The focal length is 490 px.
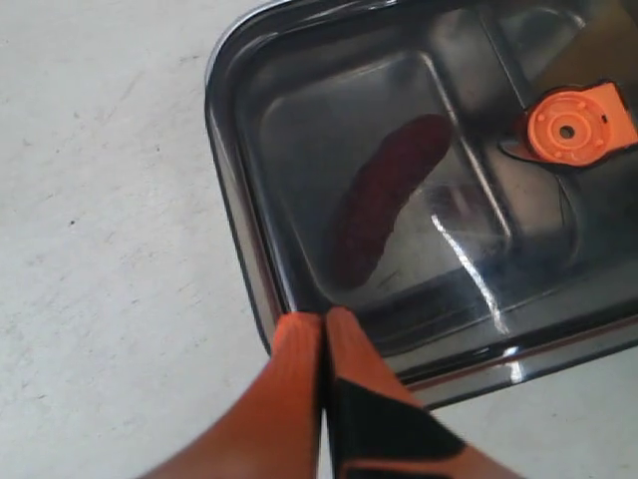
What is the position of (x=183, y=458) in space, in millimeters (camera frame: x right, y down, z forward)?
(-17, 30, 62)

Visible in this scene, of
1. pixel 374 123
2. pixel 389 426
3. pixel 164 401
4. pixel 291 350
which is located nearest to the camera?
pixel 389 426

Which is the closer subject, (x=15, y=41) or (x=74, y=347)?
(x=74, y=347)

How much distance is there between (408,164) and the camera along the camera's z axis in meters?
0.24

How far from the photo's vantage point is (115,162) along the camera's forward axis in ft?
0.81

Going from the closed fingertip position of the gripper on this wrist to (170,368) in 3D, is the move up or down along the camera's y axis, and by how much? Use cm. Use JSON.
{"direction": "down", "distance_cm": 3.9}

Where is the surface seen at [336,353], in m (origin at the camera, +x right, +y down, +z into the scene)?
(0.004, 0.026, 0.093)

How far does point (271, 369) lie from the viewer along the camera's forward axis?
88 mm

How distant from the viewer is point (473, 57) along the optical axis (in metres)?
0.24

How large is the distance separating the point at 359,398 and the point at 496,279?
0.18 meters

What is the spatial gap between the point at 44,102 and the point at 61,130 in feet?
0.06

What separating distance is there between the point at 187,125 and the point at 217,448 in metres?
0.21

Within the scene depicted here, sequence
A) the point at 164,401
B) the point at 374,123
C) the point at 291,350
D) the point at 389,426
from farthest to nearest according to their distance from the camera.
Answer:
1. the point at 374,123
2. the point at 164,401
3. the point at 291,350
4. the point at 389,426

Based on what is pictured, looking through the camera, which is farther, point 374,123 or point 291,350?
point 374,123

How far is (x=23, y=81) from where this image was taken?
0.25m

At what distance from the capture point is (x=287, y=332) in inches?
4.01

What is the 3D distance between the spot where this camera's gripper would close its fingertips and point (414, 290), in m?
0.13

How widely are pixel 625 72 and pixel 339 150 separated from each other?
0.450 ft

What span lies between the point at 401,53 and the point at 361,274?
4.58 inches

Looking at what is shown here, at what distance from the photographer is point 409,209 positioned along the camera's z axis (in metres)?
0.25

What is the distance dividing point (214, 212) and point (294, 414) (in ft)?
0.59

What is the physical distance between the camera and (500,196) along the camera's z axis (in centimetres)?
24.6

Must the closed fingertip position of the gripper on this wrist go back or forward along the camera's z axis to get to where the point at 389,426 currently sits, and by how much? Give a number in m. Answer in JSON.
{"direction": "back", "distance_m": 0.049}

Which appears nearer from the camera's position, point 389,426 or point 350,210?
point 389,426

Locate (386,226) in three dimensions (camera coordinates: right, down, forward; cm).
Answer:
(3.3, 0.4, 23.4)

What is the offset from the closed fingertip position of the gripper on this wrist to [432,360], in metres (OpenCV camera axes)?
(0.039, 0.019, 0.056)

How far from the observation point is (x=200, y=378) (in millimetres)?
231
